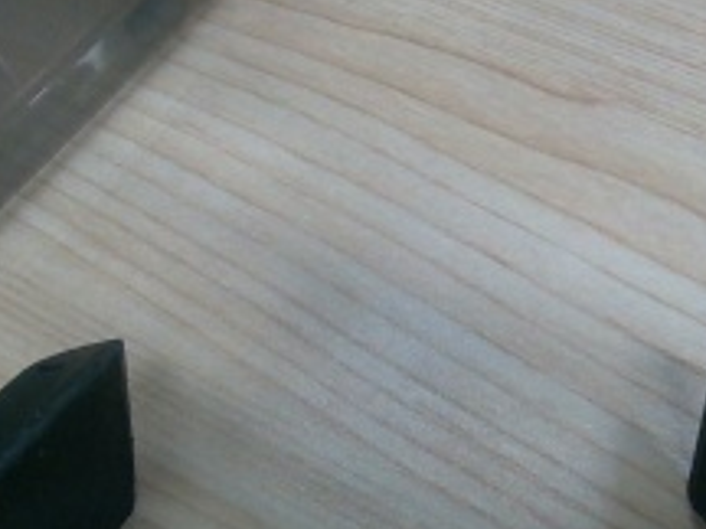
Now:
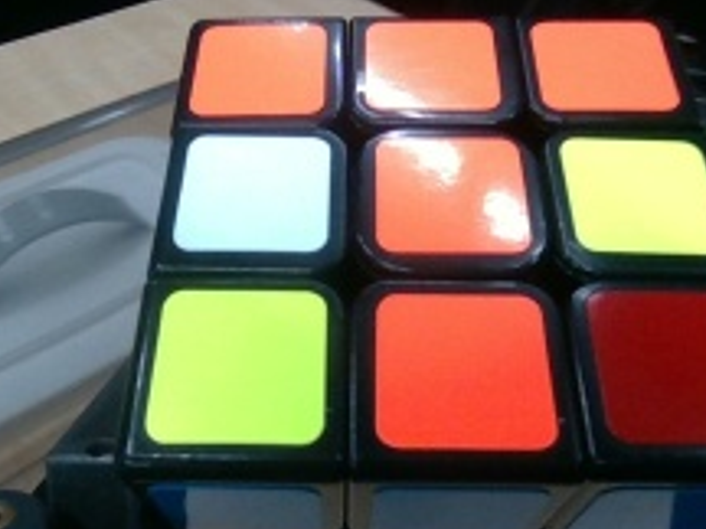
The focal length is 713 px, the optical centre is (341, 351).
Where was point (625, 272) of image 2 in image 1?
moved
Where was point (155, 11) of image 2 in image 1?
out of view
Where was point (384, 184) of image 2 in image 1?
out of view
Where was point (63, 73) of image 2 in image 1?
out of view
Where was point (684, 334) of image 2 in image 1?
moved
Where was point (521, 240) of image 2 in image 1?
out of view
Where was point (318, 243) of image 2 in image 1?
out of view
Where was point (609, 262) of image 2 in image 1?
moved
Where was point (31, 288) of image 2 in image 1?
out of view
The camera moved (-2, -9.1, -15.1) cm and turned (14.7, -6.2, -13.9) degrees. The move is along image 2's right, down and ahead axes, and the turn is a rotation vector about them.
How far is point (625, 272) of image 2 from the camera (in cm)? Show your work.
Same point in image 1: it moved, so can't triangulate
Estimated depth ≈ 5.8 cm
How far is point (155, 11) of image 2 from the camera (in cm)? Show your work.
Same point in image 1: out of view, so can't triangulate
Estimated depth ≈ 62.8 cm
